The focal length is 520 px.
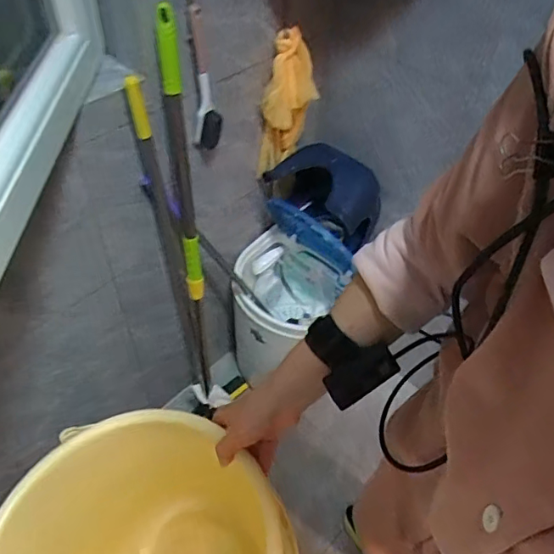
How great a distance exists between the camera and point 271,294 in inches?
61.96

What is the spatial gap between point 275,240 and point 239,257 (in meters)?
0.124

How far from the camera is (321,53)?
1353 mm

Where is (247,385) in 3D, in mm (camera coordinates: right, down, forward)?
(-90, 329, 1581)

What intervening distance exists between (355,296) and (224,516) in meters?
0.494

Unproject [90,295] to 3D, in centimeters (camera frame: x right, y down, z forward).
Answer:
(-36.7, 3.7, 102.7)

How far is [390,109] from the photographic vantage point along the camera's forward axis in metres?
1.190

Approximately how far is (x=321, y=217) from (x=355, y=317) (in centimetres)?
93.0

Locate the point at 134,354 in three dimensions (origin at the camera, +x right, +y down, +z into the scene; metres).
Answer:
(-0.344, 0.186, 1.259)

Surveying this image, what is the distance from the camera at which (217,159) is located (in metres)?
1.101

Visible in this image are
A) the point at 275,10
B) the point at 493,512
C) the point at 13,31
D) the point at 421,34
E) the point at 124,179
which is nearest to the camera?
the point at 493,512

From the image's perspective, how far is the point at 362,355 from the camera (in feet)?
1.682

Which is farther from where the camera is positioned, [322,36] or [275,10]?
[322,36]

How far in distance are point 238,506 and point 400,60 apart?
94.8 cm

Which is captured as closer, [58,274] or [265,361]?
[58,274]

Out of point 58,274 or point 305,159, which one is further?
point 305,159

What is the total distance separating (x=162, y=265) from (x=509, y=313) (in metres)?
0.945

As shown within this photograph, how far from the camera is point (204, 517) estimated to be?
803 millimetres

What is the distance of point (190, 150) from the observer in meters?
1.006

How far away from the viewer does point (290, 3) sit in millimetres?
1220

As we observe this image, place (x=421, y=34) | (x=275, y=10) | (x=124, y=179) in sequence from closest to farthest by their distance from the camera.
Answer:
(x=124, y=179), (x=421, y=34), (x=275, y=10)

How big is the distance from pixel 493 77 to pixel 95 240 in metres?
0.795

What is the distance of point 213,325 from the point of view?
1.476 metres
